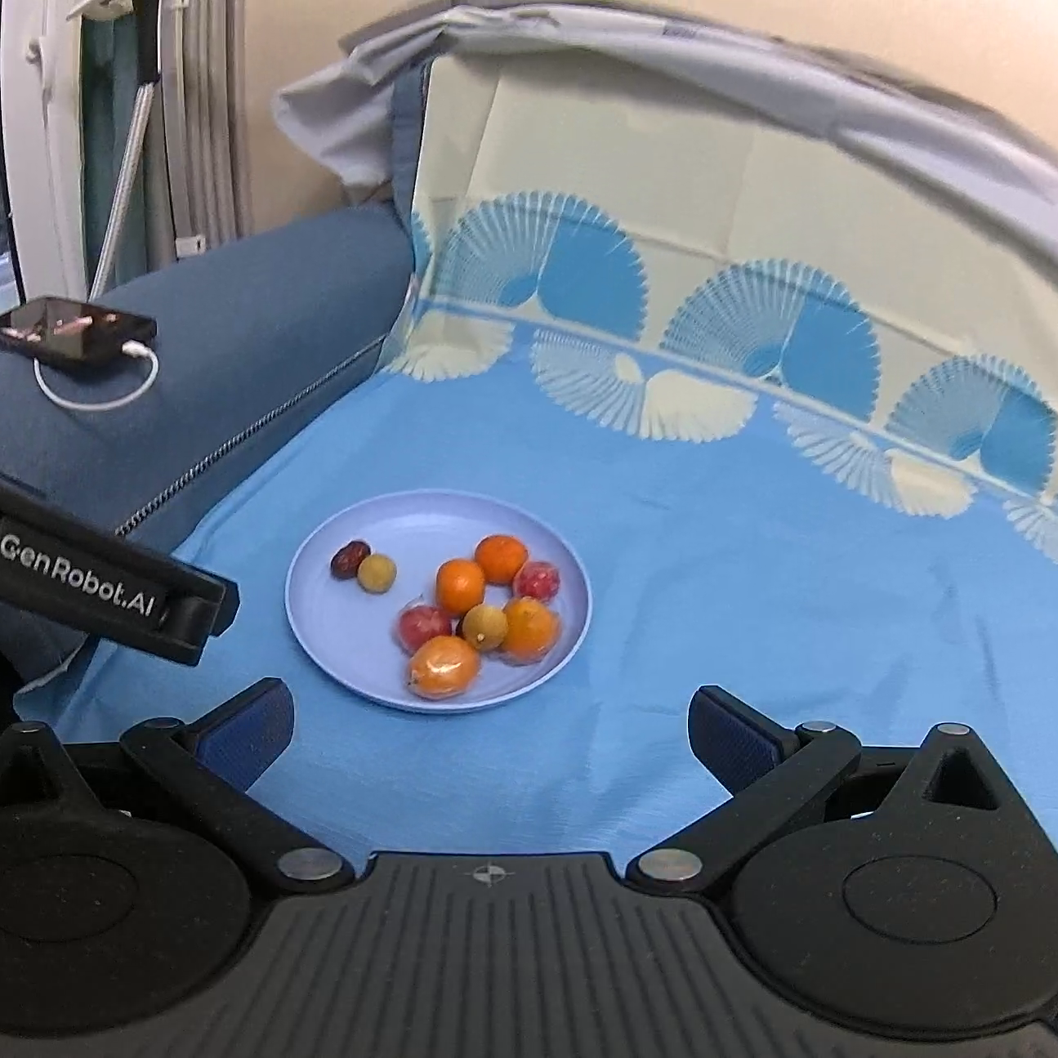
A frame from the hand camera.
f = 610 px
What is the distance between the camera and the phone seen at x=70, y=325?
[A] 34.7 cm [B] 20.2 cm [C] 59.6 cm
A

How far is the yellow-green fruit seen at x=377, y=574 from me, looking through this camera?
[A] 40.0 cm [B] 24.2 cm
A

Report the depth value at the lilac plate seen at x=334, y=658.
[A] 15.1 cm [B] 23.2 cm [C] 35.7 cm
C

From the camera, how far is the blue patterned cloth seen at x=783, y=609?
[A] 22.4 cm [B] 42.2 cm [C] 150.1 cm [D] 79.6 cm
B

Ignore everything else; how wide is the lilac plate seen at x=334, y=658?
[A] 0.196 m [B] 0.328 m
A

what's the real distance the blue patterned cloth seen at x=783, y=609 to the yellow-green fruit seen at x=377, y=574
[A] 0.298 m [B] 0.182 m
A

